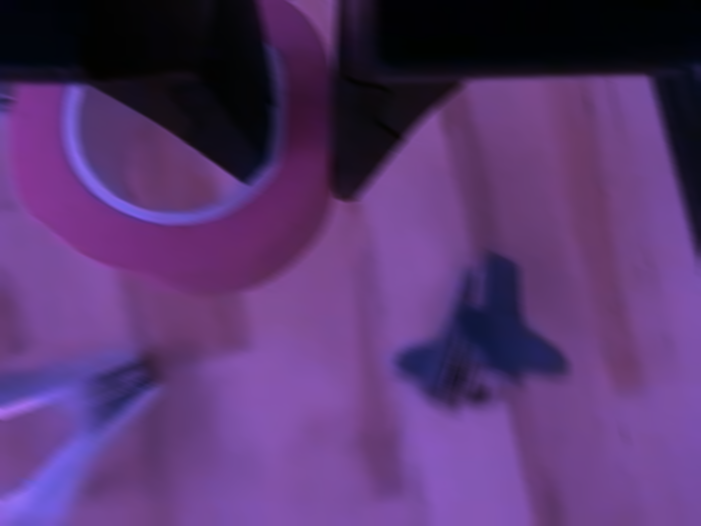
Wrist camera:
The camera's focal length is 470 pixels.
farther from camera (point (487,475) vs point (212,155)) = Point (487,475)
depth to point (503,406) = 17.9 cm
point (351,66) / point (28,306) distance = 15.9 cm
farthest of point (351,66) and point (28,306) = Point (28,306)
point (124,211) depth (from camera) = 8.7 cm
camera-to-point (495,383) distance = 17.9 cm
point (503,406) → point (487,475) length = 2.6 cm
